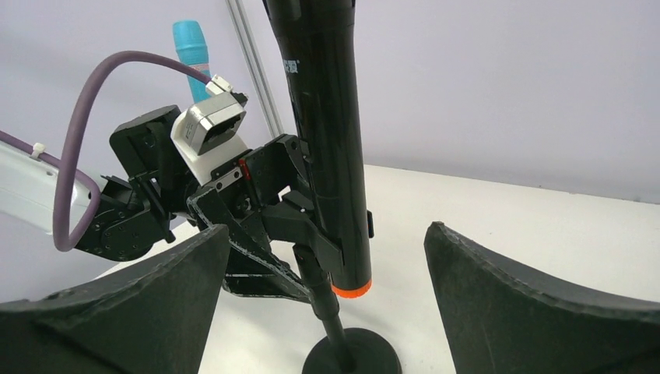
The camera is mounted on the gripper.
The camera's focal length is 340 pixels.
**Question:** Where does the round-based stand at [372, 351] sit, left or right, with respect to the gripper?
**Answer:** right

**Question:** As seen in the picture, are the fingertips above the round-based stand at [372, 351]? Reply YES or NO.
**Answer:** YES

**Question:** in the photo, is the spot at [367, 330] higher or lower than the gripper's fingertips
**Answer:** lower

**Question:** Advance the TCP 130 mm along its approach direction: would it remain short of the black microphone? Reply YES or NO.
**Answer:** NO

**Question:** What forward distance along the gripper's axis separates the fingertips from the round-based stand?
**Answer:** 18 mm

